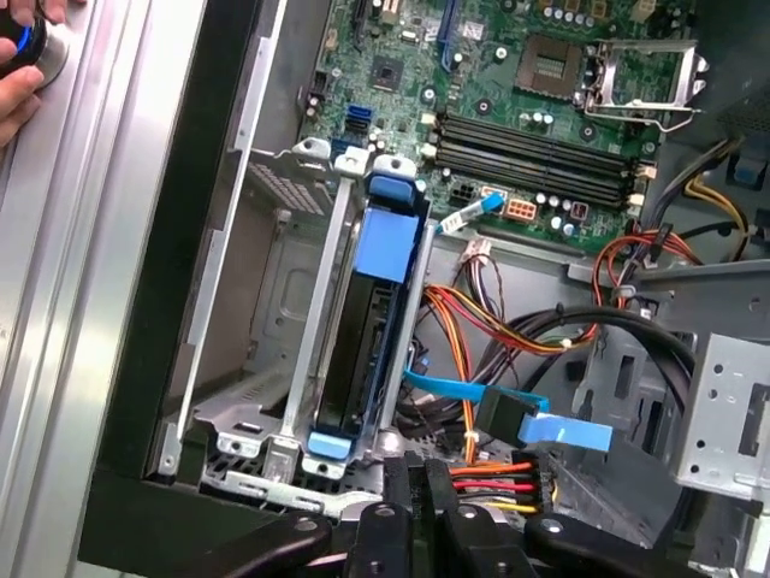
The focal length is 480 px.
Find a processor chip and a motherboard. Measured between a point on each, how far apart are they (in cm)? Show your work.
Processor chip: pixel (549, 66), depth: about 33.3 cm
Motherboard: pixel (466, 87), depth: about 33.4 cm
Difference across the image: about 6.0 cm
Depth difference = 33.4 - 33.3 = 0.1 cm
Total distance = sqrt(difference across the image^2 + depth difference^2) = sqrt(6.0^2 + 0.1^2) = 6.0 cm
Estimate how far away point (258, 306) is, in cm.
34.6
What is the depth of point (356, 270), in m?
0.191
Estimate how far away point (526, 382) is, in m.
0.343
